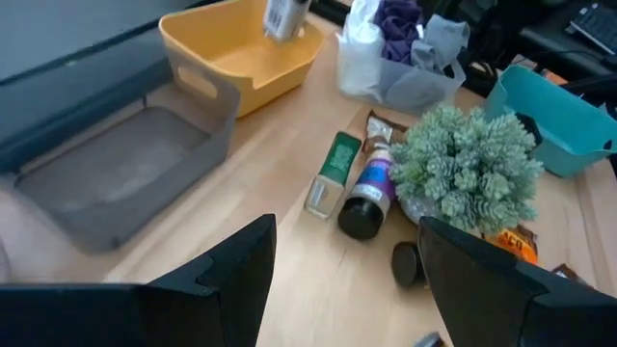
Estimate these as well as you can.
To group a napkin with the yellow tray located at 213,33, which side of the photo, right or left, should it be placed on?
left
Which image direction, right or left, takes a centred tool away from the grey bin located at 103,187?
right
